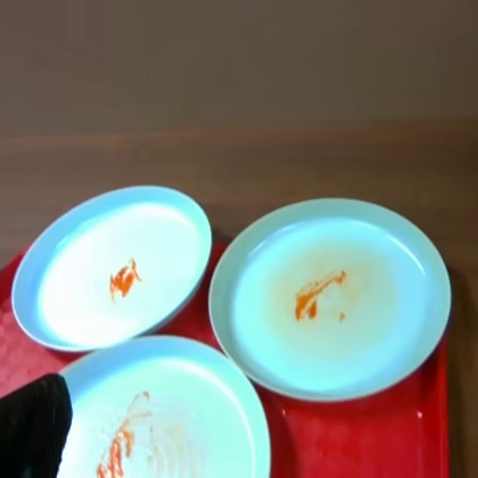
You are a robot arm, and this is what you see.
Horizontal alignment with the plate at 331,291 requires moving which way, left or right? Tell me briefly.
Easy: right.
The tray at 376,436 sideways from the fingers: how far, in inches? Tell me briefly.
Probably 2.5 inches to the right.
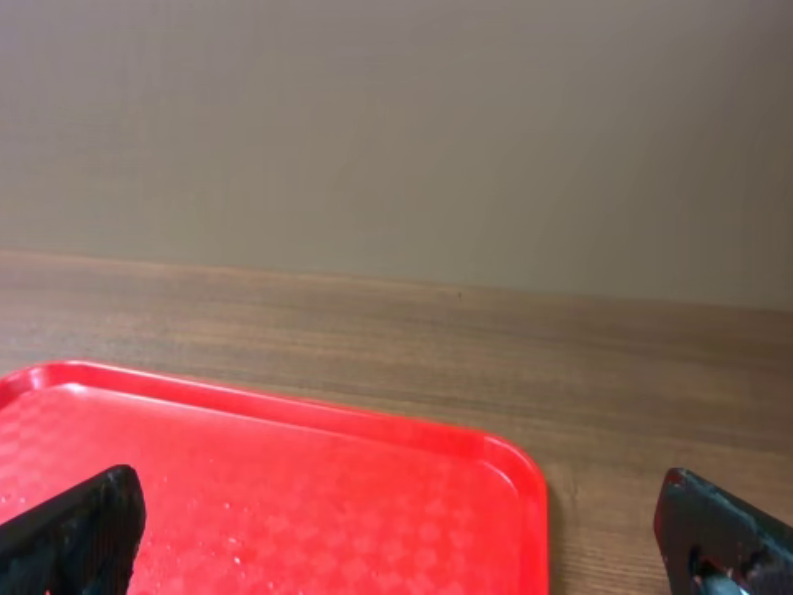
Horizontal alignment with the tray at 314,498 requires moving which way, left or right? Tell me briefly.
Easy: left.
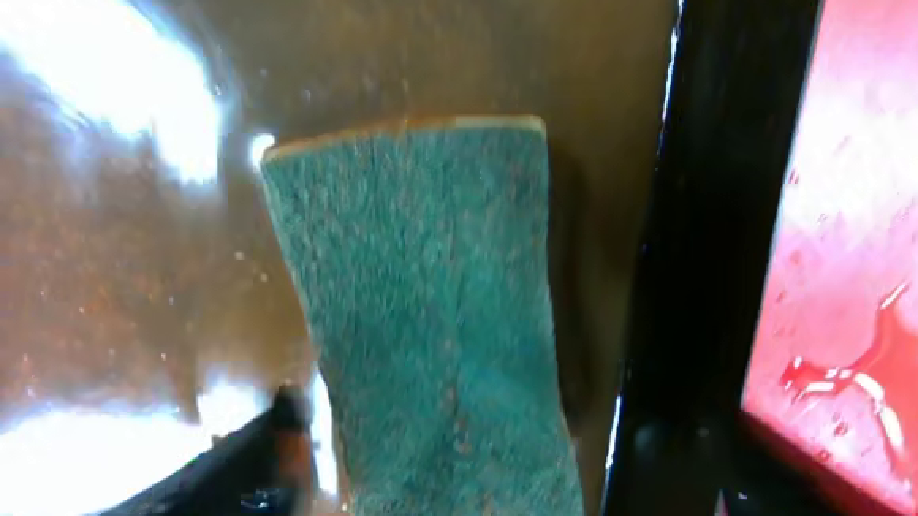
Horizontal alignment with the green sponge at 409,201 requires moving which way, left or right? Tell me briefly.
Easy: left.
